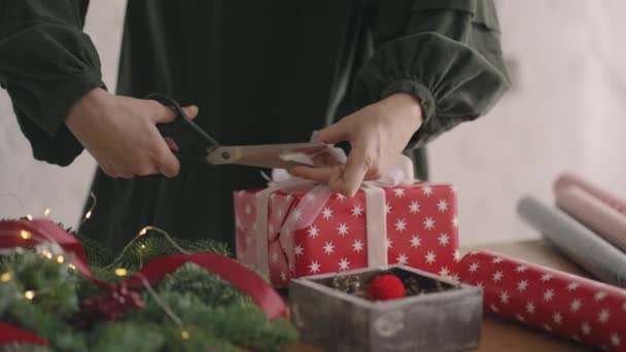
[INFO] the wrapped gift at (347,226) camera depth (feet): 4
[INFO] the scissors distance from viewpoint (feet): 4
